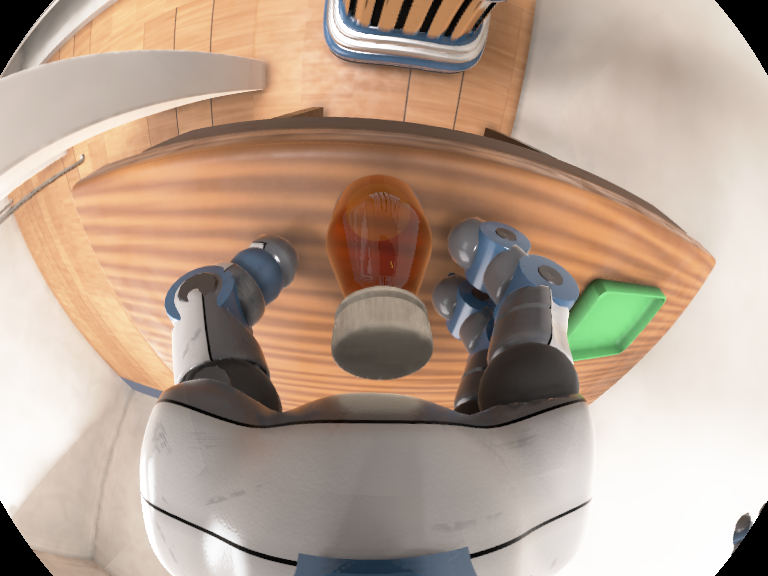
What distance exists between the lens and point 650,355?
29.5cm

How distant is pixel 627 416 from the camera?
316 mm

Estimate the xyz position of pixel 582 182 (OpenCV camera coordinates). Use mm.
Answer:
(134, -71, 134)

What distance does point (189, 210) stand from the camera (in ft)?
0.37

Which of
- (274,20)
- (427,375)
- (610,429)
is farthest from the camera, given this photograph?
(274,20)

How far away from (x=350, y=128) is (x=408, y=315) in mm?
132

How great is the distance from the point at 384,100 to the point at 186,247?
86.4 cm

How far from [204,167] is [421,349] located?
0.13 m

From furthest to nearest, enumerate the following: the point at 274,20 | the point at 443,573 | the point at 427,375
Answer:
the point at 274,20, the point at 427,375, the point at 443,573

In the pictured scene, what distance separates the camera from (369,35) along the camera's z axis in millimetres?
442

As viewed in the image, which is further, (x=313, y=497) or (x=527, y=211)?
(x=527, y=211)

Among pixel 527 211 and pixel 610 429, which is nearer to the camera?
pixel 527 211

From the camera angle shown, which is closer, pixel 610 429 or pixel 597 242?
pixel 597 242

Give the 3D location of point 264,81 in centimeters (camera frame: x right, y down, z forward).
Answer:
(-40.5, -69.9, 63.8)

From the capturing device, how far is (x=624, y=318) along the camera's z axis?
0.624ft

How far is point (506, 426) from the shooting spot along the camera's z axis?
0.127 feet

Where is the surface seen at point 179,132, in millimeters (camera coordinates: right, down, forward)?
(-821, -625, 705)

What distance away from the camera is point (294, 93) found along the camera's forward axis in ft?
2.28

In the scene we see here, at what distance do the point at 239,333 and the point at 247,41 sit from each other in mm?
1058

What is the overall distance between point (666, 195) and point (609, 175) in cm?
16.3

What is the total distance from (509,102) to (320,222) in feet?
3.27

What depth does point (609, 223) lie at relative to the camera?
0.12 meters

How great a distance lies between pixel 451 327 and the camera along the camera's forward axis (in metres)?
0.12
